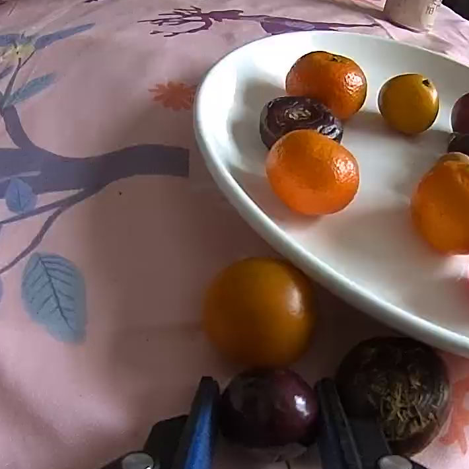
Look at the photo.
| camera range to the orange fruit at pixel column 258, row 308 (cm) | 11.3 |
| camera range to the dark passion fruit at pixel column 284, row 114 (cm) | 18.0 |
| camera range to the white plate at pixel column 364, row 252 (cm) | 16.1 |
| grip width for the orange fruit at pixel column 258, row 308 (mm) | 33 |
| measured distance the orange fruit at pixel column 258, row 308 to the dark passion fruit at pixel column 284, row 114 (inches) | 4.3 |
